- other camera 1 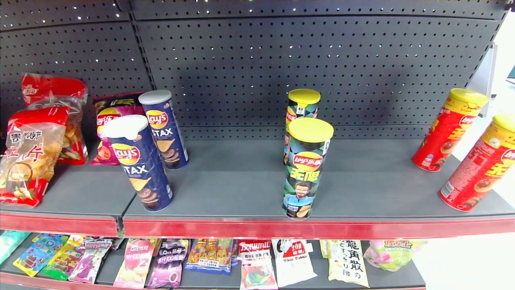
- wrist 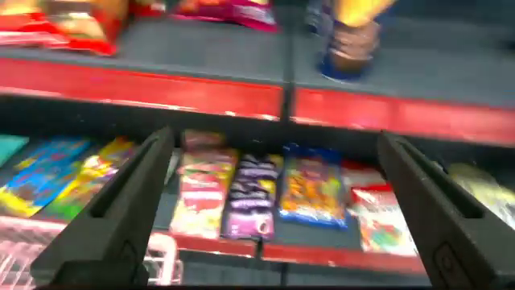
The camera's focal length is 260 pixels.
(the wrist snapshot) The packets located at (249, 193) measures 124 millimeters across.
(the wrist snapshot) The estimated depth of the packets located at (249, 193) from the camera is 689 millimeters.
